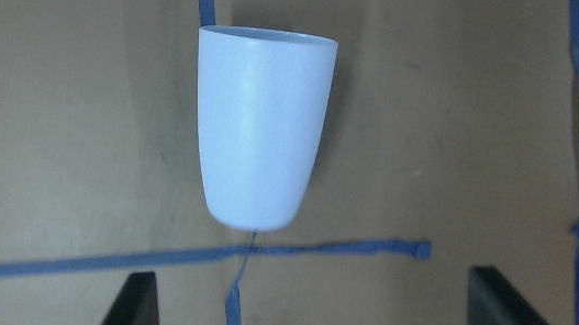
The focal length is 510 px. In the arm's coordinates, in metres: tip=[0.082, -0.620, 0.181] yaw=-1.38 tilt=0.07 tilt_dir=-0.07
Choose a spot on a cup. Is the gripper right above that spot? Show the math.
Cup: at (265, 79)
Spot straight below the gripper: (291, 193)
Offset right in the image ≈ -0.012 m
Offset up in the image ≈ 0.062 m
Image right, in the arm's axes = (cos(yaw), sin(yaw)) = (cos(-1.38), sin(-1.38)) = (0.190, -0.982)
Image up, in the arm's axes = (-sin(yaw), cos(yaw)) = (0.982, 0.190)
Move = offset right × image right + offset up × image up = -0.012 × (0.190, -0.982) + 0.062 × (0.982, 0.190) = (0.059, 0.024) m
Target = tip + move = (0.082, -0.620) + (0.059, 0.024) = (0.141, -0.596) m
Length of the move = √(0.059² + 0.024²) = 0.064 m
Lined up (within 0.02 m)? 0.064 ≥ 0.02, so no
